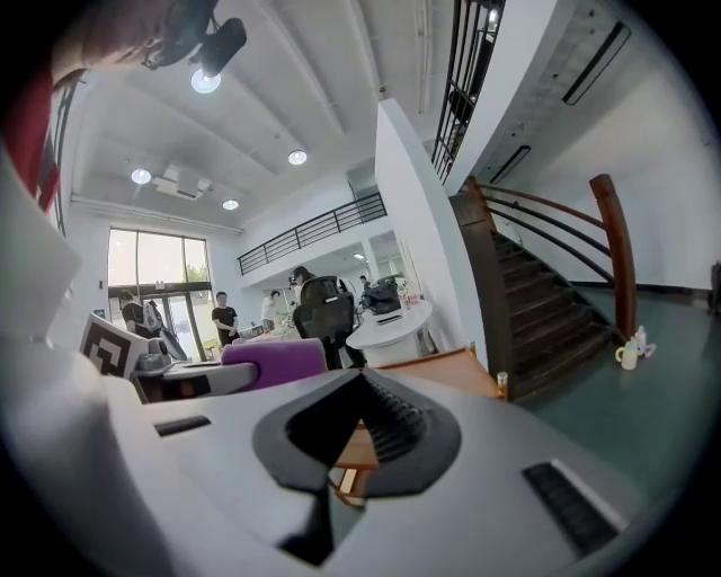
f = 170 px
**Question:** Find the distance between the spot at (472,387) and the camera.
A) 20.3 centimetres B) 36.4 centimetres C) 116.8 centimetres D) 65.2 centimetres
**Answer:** B)

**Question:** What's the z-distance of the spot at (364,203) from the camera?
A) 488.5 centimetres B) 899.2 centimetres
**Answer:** A)

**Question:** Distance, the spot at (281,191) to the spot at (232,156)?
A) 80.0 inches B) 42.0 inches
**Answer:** A)

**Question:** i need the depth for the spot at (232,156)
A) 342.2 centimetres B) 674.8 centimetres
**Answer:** A)

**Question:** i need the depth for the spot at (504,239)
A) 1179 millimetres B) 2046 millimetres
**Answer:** B)

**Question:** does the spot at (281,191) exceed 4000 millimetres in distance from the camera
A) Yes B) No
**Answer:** A)

